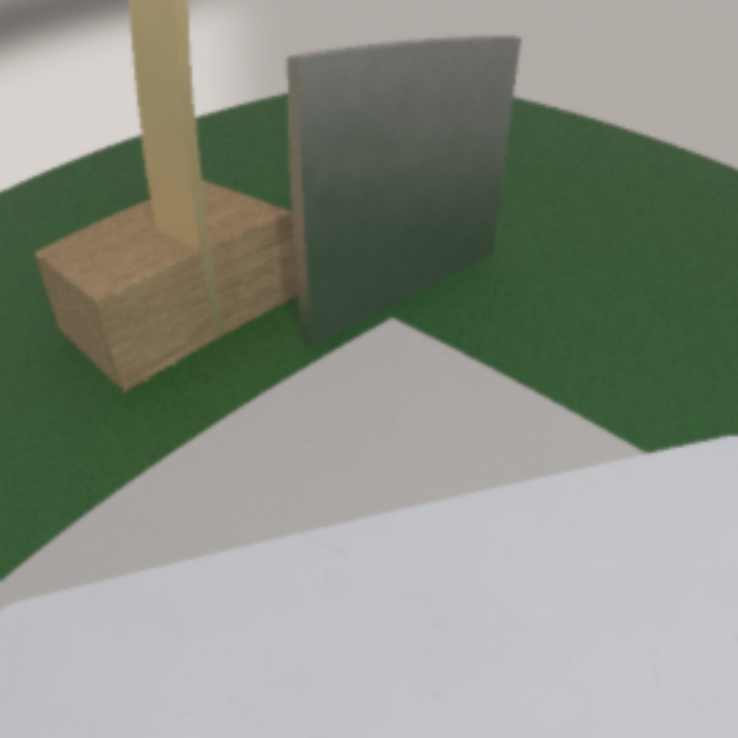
Operator: Depth comparison between the surface at (648,349) and the surface at (668,462): which is farther?
Robot: the surface at (648,349)
Operator: What depth would a depth sensor at the camera report for the surface at (116,440)?
Robot: ~1638 millimeters
Operator: From the camera's point of view, which is nearer: the surface at (506,541) or the surface at (28,514)?
Robot: the surface at (506,541)
Operator: Estimate how far from the lens the surface at (264,412) is.
Robot: ~409 millimeters
Operator: Give me the depth of the surface at (484,624).
Robot: ~274 millimeters
Operator: The surface at (28,514) to the surface at (668,462), how far?
Robot: ~1556 millimeters
